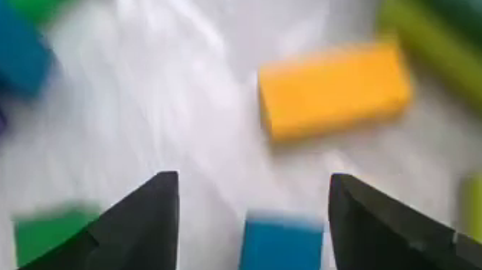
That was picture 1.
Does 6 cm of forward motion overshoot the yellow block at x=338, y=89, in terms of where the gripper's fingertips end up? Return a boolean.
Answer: False
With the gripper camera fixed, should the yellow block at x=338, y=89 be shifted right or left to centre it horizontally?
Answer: Left.
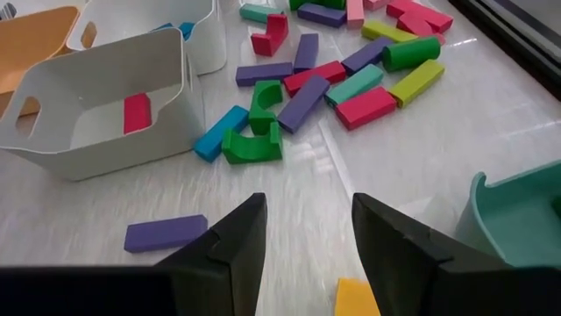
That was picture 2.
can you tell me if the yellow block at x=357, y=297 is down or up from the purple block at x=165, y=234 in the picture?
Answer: Down.
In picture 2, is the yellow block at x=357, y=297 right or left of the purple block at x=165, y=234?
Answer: Right.
